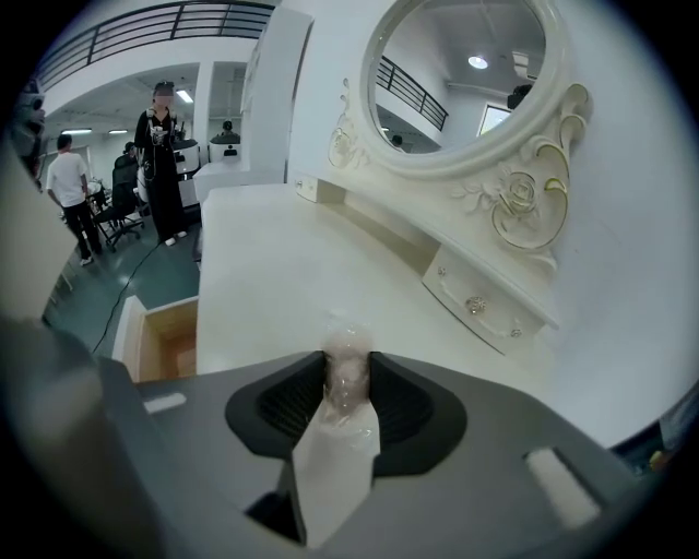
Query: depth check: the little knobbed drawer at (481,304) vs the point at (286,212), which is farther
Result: It's the point at (286,212).
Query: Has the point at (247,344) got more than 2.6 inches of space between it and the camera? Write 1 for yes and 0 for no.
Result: 1
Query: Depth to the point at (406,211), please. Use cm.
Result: It's about 26.4 centimetres away.
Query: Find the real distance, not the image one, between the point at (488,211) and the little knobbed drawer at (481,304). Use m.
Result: Somewhere around 0.168 metres.
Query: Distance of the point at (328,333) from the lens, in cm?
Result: I'd say 16.6 centimetres.
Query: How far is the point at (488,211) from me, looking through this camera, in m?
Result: That's 0.222 metres.
